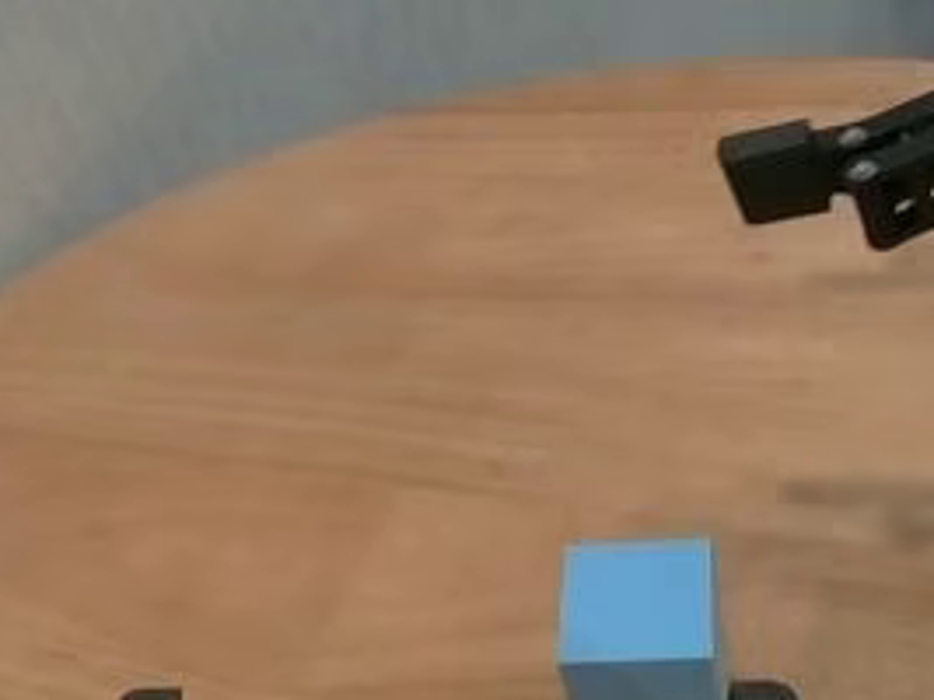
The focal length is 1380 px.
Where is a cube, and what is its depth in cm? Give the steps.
Position in the image: (638, 631)
Edge pixels: (564, 673), (722, 673)
Size in the image = 722 - 564 = 158 px
Actual size ~ 3.0 cm
Depth = focal length * actual size / size in the image = 1380 * 3.0 / 158 = 26.2 cm
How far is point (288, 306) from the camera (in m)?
0.486
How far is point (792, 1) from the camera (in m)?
1.019
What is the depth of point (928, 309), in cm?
39.4
